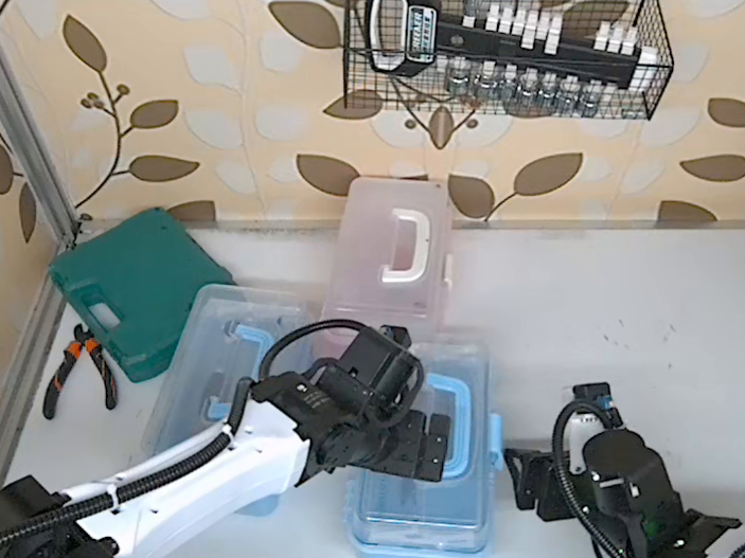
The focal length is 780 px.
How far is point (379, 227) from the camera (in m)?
1.074
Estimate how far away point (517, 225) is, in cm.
124.7
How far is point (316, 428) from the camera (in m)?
0.610
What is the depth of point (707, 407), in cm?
102.4
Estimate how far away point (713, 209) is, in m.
1.242
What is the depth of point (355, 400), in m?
0.662
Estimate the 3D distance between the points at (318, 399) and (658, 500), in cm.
31.7
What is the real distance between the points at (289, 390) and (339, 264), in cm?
41.8
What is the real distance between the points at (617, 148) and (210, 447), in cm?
82.7
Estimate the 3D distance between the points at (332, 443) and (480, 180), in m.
0.689
